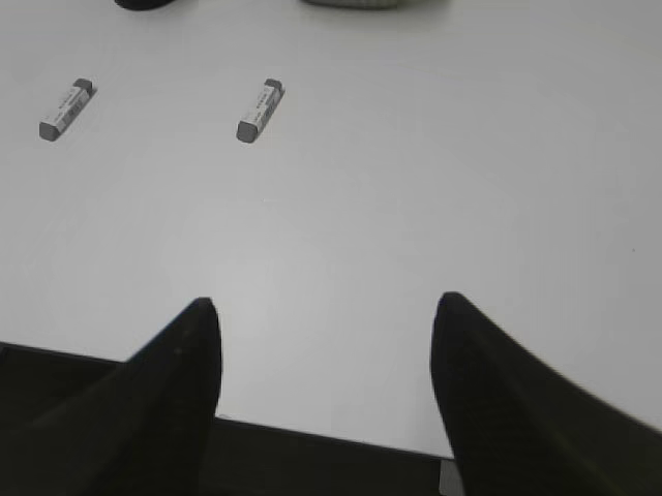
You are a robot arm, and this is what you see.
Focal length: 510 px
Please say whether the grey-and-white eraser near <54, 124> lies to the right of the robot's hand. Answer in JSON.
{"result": false}
